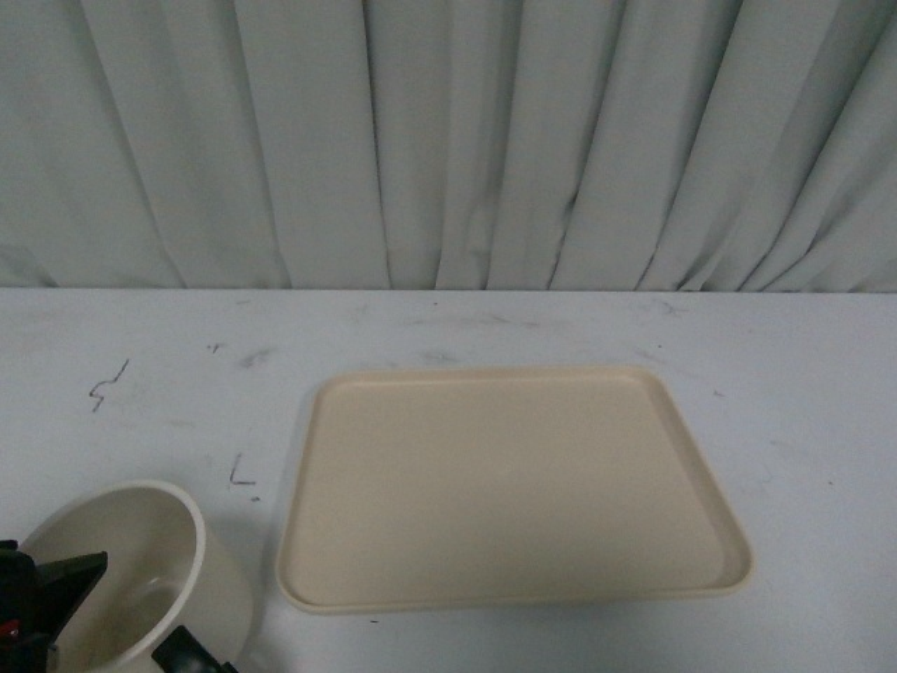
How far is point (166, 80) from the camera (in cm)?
46.1
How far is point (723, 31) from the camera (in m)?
0.464
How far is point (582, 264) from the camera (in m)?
0.583
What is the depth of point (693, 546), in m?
0.372
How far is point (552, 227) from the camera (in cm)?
56.6
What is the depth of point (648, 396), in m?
0.487
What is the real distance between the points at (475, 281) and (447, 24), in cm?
25.6
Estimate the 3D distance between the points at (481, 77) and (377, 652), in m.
0.447
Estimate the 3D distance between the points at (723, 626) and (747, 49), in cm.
43.9
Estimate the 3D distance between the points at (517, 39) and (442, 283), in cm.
25.7
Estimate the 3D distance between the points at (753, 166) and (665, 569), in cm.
38.3
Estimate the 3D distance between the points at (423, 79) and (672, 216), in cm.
27.9
